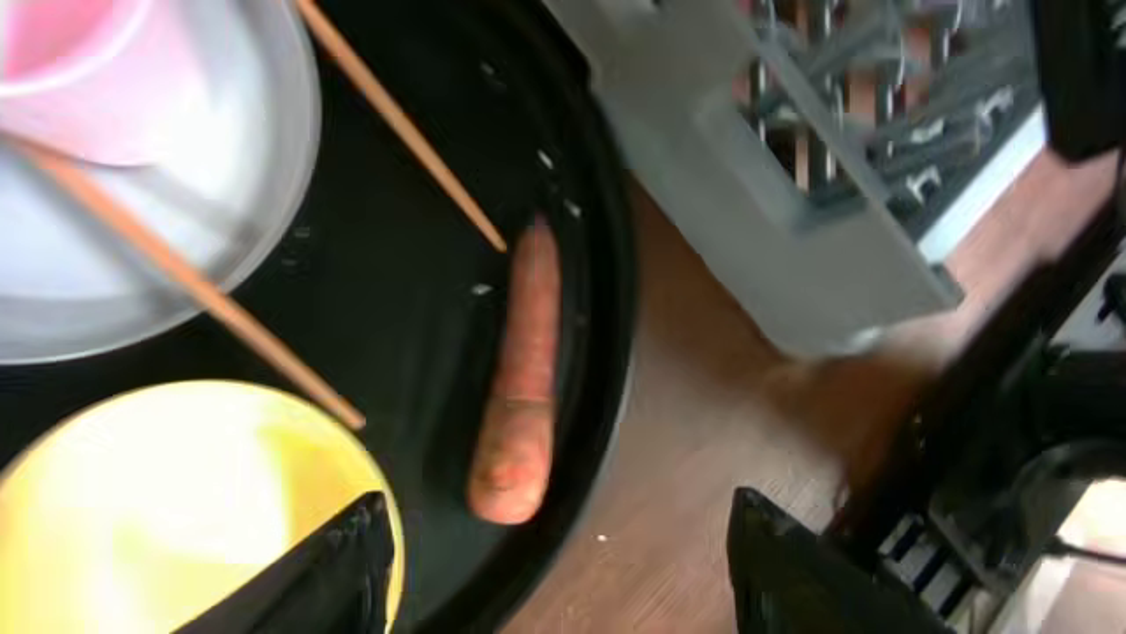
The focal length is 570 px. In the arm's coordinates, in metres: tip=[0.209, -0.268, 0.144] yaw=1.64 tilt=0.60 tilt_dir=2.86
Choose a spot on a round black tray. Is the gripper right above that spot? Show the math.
Round black tray: at (590, 212)
Spot straight below the gripper: (484, 437)
Gap right in the picture ≈ 0.046 m
Gap up in the picture ≈ 0.097 m
Picture right, in the arm's axes = (cos(yaw), sin(yaw)) = (cos(1.64), sin(1.64)) = (-0.069, 0.998)
Picture up, in the arm's axes = (-sin(yaw), cos(yaw)) = (-0.998, -0.069)
Move = gap right × picture right + gap up × picture up = 0.046 × (-0.069, 0.998) + 0.097 × (-0.998, -0.069) = (-0.100, 0.039) m
New position = tip + move = (0.209, -0.268) + (-0.100, 0.039) = (0.109, -0.229) m
Length of the move = √((-0.100)² + 0.039²) = 0.107 m
Lined up (within 0.02 m)? 0.107 ≥ 0.02, so no
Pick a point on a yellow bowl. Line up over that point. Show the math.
Yellow bowl: at (178, 513)
Spot straight below the gripper: (484, 437)
Gap right in the picture ≈ -0.111 m
Gap up in the picture ≈ -0.028 m
Picture right, in the arm's axes = (cos(yaw), sin(yaw)) = (cos(1.64), sin(1.64)) = (-0.069, 0.998)
Picture up, in the arm's axes = (-sin(yaw), cos(yaw)) = (-0.998, -0.069)
Move = gap right × picture right + gap up × picture up = -0.111 × (-0.069, 0.998) + (-0.028) × (-0.998, -0.069) = (0.036, -0.109) m
New position = tip + move = (0.209, -0.268) + (0.036, -0.109) = (0.245, -0.377) m
Length of the move = √(0.036² + (-0.109)²) = 0.115 m
Lined up to begin with (within 0.02 m)? 0.115 ≥ 0.02, so no
